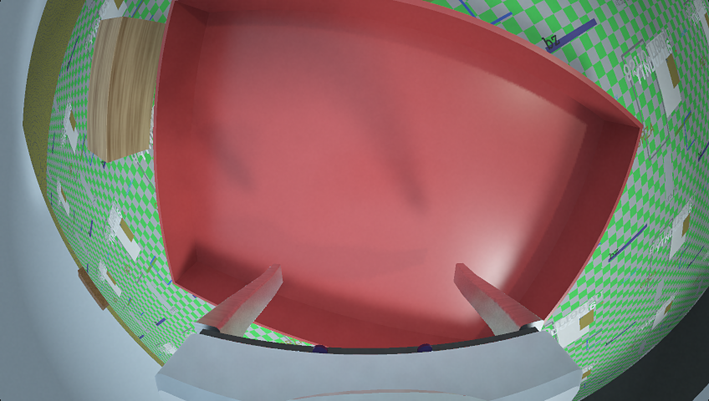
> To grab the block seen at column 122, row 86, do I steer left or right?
left
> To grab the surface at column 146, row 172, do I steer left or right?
left
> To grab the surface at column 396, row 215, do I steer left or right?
right
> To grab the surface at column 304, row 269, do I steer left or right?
left
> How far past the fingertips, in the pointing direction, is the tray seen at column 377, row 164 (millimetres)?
~25 millimetres
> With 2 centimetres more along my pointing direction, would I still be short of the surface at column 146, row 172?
yes
